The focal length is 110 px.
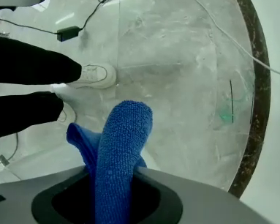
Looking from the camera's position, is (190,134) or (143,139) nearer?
(143,139)

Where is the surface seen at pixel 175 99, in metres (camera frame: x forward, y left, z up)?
(0.436, -0.140, 0.049)

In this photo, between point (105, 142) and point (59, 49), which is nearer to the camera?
point (105, 142)

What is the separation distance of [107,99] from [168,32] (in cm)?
39.0

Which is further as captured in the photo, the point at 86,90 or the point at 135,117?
the point at 86,90

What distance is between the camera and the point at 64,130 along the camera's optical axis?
0.502 metres

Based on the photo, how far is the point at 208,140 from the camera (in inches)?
16.99

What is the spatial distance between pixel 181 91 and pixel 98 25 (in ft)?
1.660

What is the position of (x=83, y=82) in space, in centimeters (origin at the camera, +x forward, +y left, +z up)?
(43.2, 24.2, 13.4)

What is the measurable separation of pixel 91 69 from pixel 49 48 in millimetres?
433

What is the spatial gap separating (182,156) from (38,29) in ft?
4.103

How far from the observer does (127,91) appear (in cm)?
45.7

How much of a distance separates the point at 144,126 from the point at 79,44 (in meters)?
0.613

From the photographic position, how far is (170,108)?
442mm

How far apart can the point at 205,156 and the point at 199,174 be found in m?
0.086

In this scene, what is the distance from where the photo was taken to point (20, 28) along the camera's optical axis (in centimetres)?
52.3

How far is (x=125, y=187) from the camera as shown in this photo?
67 mm

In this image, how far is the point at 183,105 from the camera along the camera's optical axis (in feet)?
1.425

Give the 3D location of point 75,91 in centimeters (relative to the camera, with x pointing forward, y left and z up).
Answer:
(49.0, 32.6, 11.0)

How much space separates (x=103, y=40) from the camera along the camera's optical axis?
45.2 centimetres

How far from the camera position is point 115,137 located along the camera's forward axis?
0.082m
